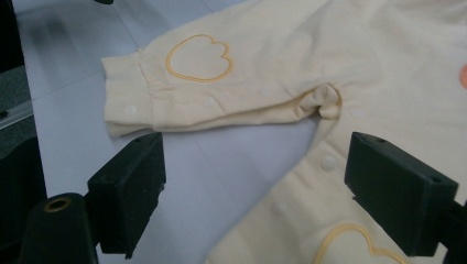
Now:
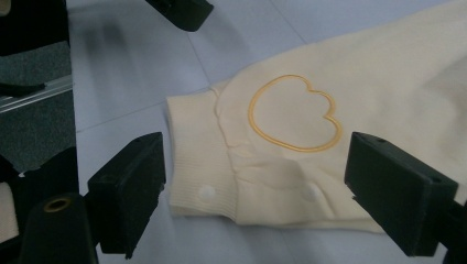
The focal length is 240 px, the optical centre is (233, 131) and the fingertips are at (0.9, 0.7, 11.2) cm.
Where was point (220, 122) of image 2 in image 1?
[142, 69]
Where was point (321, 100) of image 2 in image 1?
[220, 47]
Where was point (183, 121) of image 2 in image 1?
[114, 72]
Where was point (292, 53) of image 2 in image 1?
[200, 20]
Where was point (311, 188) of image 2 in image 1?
[208, 100]
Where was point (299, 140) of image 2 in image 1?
[202, 74]
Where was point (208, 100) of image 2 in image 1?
[134, 57]
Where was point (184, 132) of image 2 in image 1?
[115, 78]
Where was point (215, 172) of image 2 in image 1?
[137, 98]
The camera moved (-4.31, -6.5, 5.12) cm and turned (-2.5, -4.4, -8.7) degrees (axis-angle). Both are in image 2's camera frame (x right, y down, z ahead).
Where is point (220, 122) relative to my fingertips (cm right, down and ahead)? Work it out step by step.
In image 1: (142, 69)
Lens distortion: small
With the camera's turn undone = (142, 69) rotated by (2.5, 4.4, 8.7) degrees = (172, 48)
Disparity in y = 48 - 122 = -74 px
Pixels from centre = 48 - 131 = -83 px
Depth = (focal length * move down - pixels from centre * move ahead) / disparity = (240 * (-6.5) - (-83) * 5.12) / (-74) = (-1560 - (-424.96)) / (-74) = -1135.04 / (-74) = 15.3 cm
Right of the camera = (x - centre x) * depth / focal length = (220 - 233) * 15.3 / 240 = -0.8 cm
Down from the camera = (y - centre y) * depth / focal length = (122 - 131) * 15.3 / 240 = -0.6 cm
From the fingertips = (right, down, depth) - fingertips = (-0.8, -0.6, 15.3) - (0.9, 0.7, 11.2) = (-1.7, -1.3, 4.1) cm
Would closing now pinch that exact spot? no
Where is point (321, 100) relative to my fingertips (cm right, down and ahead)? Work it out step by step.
In image 1: (220, 47)
Lens distortion: small
With the camera's turn undone = (220, 47) rotated by (2.5, 4.4, 8.7) degrees = (252, 35)
Disparity in x = 252 - 321 = -69 px
Pixels from centre = 252 - 233 = 19 px
Depth = (focal length * move right - pixels from centre * move ahead) / disparity = (240 * (-4.31) - 19 * 5.12) / (-69) = (-1034.4 - 97.28) / (-69) = -1131.68 / (-69) = 16.4 cm
Right of the camera = (x - centre x) * depth / focal length = (321 - 233) * 16.4 / 240 = 6.0 cm
Down from the camera = (y - centre y) * depth / focal length = (100 - 131) * 16.4 / 240 = -2.1 cm
From the fingertips = (right, down, depth) - fingertips = (6.0, -2.1, 16.4) - (0.9, 0.7, 11.2) = (5.1, -2.8, 5.2) cm
Would closing now pinch that exact spot? no
